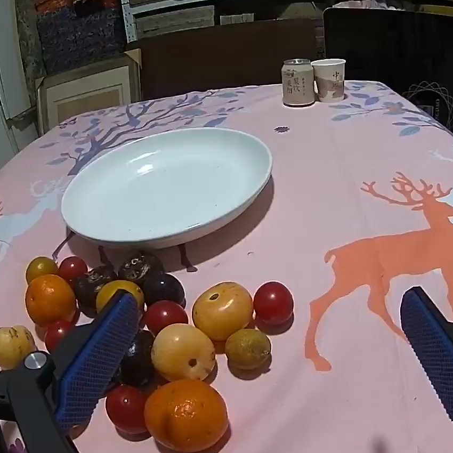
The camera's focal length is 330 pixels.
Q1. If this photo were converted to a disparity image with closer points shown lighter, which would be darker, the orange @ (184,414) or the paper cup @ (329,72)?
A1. The paper cup

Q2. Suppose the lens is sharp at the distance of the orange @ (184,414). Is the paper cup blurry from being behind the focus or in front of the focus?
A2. Behind the focus

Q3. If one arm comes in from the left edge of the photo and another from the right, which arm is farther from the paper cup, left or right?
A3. Left

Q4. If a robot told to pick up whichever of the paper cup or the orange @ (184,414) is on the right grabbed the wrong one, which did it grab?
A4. The orange

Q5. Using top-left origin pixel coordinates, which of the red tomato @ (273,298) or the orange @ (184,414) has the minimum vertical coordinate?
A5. The red tomato

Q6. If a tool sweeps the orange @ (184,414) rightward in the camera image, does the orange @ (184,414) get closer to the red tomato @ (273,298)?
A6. Yes

